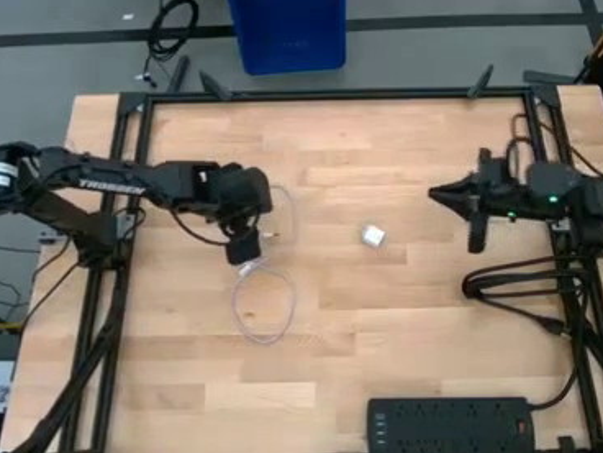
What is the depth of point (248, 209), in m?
0.917
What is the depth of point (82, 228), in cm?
85.7
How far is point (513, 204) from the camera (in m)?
0.827
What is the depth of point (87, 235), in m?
0.877
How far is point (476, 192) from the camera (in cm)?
88.0
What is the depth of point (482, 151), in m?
0.892
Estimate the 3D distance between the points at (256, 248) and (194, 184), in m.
0.188
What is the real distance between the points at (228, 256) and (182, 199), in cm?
18.4
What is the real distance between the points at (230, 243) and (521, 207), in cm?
50.2
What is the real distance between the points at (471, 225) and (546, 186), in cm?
12.6
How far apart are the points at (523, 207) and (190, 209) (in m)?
0.523
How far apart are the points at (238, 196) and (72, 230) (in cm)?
27.8
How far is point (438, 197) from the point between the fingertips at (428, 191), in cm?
2.0
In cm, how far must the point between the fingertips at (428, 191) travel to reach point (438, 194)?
2.1
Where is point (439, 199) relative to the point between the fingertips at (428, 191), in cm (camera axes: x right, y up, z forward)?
1.8, -1.4, -0.7
